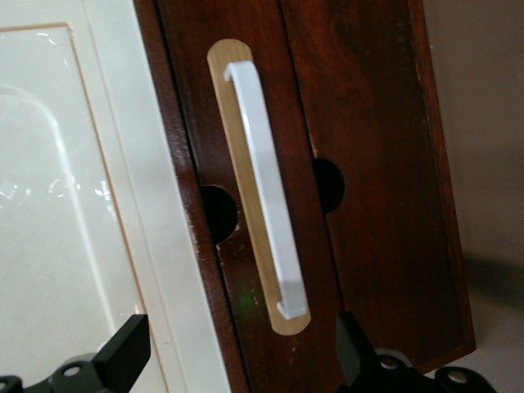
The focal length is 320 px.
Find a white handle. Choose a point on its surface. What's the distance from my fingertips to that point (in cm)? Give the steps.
Where the fingertips would meet: pixel (240, 302), depth ≈ 16.3 cm
White handle: pixel (242, 73), depth ≈ 18.6 cm
Forward = object depth − fingertip depth = 18.6 − 16.3 = 2.3 cm
Right of the fingertips ≈ -0.1 cm
Down from the fingertips ≈ -12.7 cm
Distance = √(forward² + right² + down²) = √(2.3² + (-0.1)² + (-12.7)²) = 12.9 cm
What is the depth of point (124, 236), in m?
0.207
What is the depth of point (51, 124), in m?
0.195
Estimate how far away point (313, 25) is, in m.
0.224
